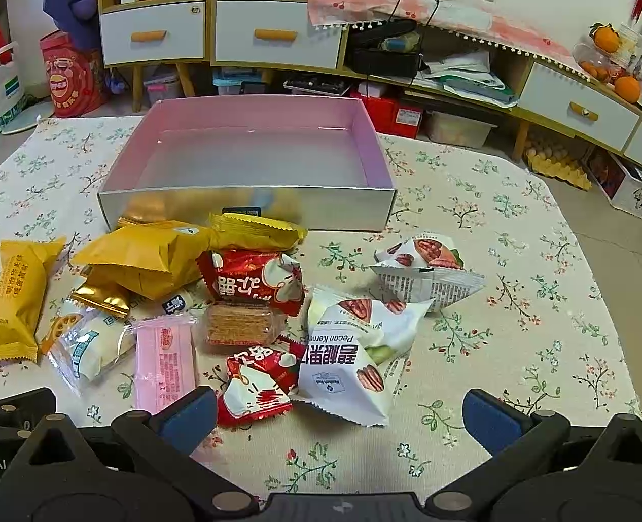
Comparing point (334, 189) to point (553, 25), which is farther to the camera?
point (553, 25)

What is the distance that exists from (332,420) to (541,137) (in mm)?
1345

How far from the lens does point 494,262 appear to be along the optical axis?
12.75 inches

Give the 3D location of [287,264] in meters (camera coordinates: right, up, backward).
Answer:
(-0.021, -0.002, -0.235)

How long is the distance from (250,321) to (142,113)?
3.955ft

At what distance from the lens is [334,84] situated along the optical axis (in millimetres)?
1036

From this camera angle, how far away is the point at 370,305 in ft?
0.646

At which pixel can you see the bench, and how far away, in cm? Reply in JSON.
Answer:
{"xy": [485, 225], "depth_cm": 36.0}

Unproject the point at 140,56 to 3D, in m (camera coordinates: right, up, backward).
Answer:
(-0.561, 0.645, -0.944)

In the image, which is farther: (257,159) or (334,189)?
(257,159)

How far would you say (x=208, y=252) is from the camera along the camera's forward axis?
0.758 feet

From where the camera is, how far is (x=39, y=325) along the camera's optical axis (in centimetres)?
23.3

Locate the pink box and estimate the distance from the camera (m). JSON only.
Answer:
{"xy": [252, 160], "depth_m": 0.393}

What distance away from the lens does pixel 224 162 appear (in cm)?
38.7

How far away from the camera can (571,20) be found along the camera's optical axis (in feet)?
2.982

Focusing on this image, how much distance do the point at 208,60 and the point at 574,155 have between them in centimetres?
136.3

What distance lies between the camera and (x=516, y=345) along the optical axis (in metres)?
0.261

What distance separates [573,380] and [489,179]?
27.3 cm

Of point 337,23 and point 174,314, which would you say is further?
point 337,23
